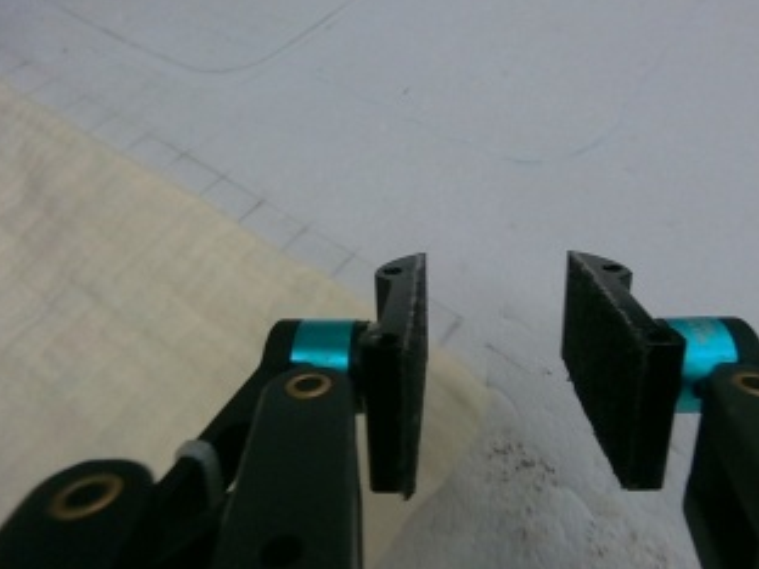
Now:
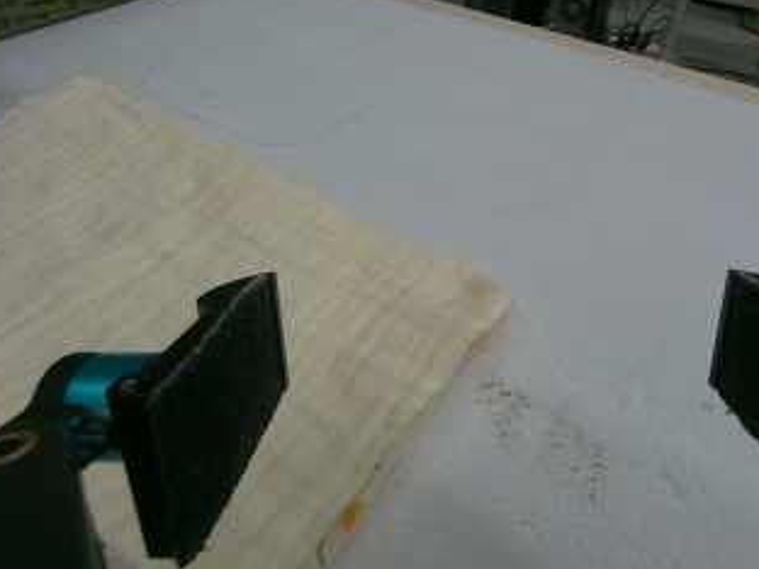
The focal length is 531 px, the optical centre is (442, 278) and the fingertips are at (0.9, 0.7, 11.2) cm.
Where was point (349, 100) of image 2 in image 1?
out of view
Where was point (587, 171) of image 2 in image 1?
[641, 95]
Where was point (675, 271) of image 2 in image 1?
out of view
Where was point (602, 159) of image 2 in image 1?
[661, 75]
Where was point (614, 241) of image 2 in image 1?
[679, 208]
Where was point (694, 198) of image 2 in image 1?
out of view
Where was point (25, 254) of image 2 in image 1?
out of view
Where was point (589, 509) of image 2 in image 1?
out of view
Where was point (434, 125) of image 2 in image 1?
[430, 31]
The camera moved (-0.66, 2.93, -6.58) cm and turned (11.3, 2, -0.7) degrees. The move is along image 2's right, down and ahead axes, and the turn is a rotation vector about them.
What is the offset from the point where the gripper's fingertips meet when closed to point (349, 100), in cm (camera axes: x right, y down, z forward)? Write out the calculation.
Match in image 1: out of view, so can't triangulate
Depth by eye ≈ 32.6 cm
Right of the camera = (x - centre x) × depth / focal length = (349 - 442) × 32.6 / 531 = -5.7 cm
Down from the camera = (y - centre y) × depth / focal length = (100 - 278) × 32.6 / 531 = -10.9 cm
Offset = (right, down, depth) - fingertips = (-5.7, -10.9, 32.6) - (0.9, 0.7, 11.2) = (-6.6, -11.6, 21.4) cm
If I closed now, would that point be between the fingertips? no
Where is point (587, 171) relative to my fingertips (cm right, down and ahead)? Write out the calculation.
Match in image 1: (641, 95)
Lens distortion: small
Corrected for the turn = (641, 95) rotated by (-11.3, -2, 0.7) degrees = (613, 210)
Disparity in y = 210 - 171 = 39 px
Pixels from centre = 210 - 278 = -68 px
Depth = (focal length × move down - pixels from centre × move ahead) / disparity = (531 × 2.93 - (-68) × (-6.58)) / 39 = (1555.83 - 447.44) / 39 = 1108.39 / 39 = 28.4 cm
Right of the camera = (x - centre x) × depth / focal length = (587 - 442) × 28.4 / 531 = 7.8 cm
Down from the camera = (y - centre y) × depth / focal length = (171 - 278) × 28.4 / 531 = -5.7 cm
Offset = (right, down, depth) - fingertips = (7.8, -5.7, 28.4) - (0.9, 0.7, 11.2) = (6.9, -6.4, 17.2) cm
If I closed now, would that point be between the fingertips? no
